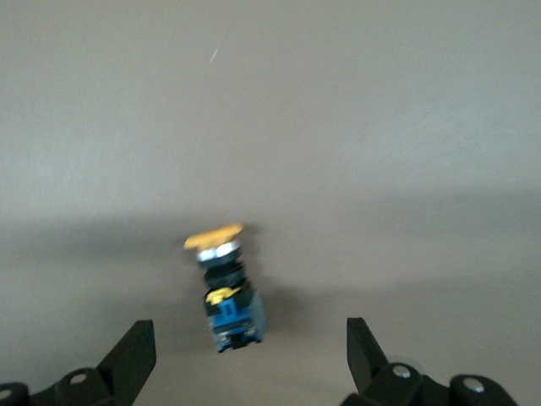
**Question:** Would the button seen at x=225, y=289 remain out ahead of the end effector after it moves 0.1 m forward?
**Answer:** No.

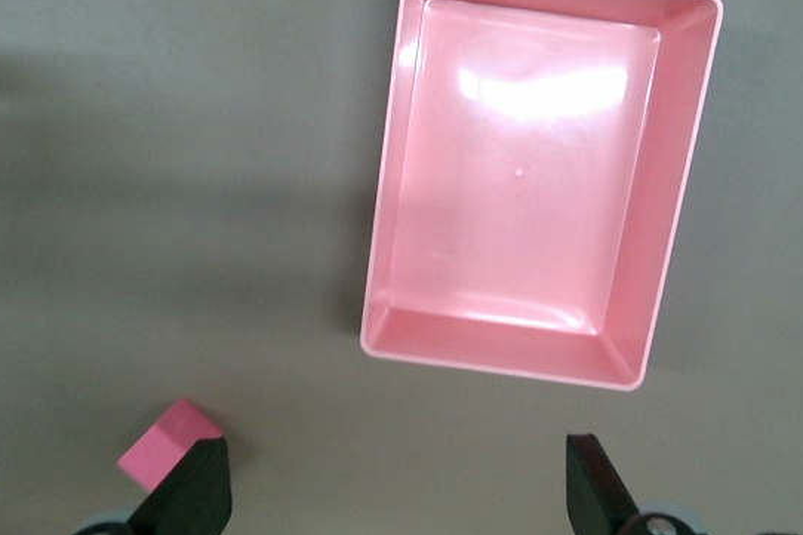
**Question:** Would the pink tray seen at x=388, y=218 remain out ahead of the end effector after it moves 0.8 m forward?
**Answer:** No.

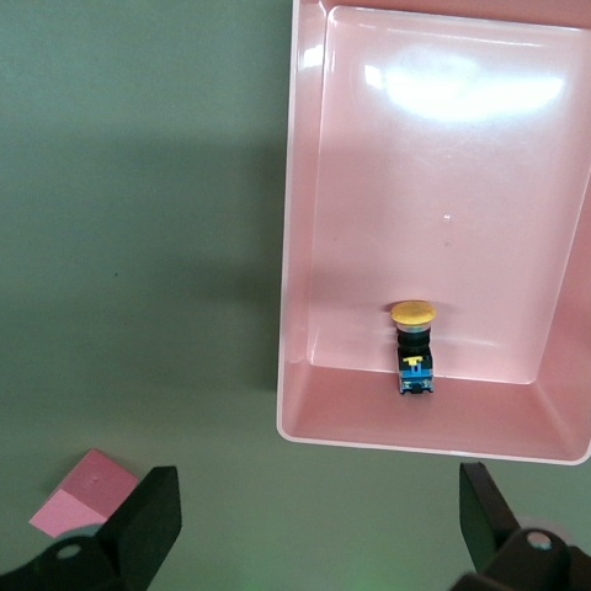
**Question:** Would the tray seen at x=288, y=246 remain out ahead of the end effector after it moves 0.07 m forward?
**Answer:** Yes.

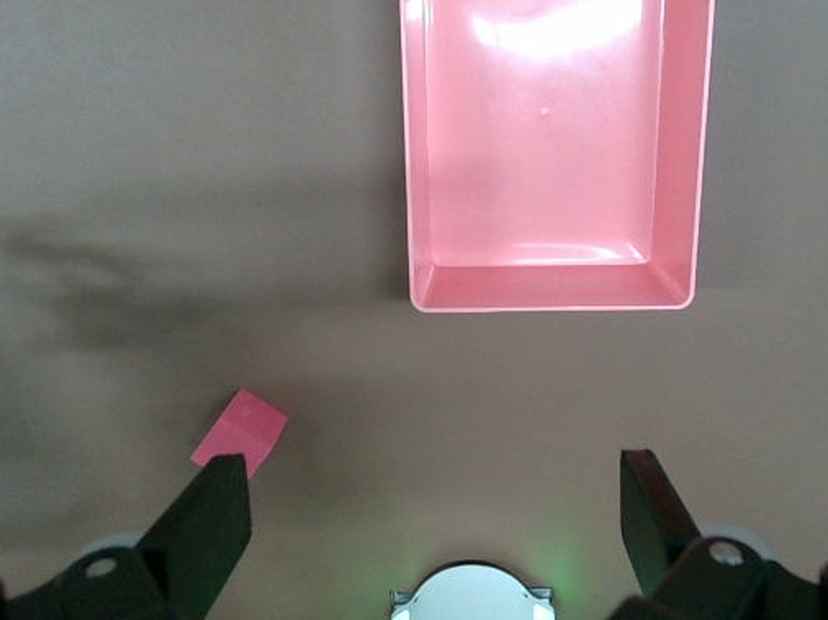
**Question:** Would the pink bin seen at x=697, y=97 remain out ahead of the end effector after it moves 0.1 m forward?
**Answer:** Yes.

